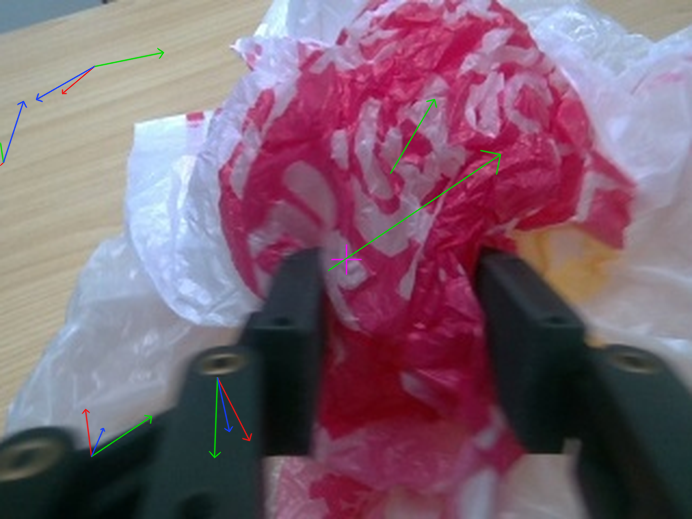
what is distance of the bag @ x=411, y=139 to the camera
About 0.092 m
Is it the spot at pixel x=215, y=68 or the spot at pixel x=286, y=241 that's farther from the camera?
The spot at pixel x=215, y=68
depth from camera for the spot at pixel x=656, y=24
About 0.268 m
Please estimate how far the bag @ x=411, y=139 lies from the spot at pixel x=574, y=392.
About 0.053 m
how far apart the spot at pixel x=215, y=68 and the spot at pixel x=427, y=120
About 0.235 m
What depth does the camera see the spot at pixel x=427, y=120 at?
About 0.093 m
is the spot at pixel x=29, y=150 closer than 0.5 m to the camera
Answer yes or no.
Yes
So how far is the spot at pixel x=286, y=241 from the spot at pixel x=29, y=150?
About 0.235 m
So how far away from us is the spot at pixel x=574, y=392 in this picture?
About 0.071 m
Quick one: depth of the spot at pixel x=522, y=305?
About 0.075 m
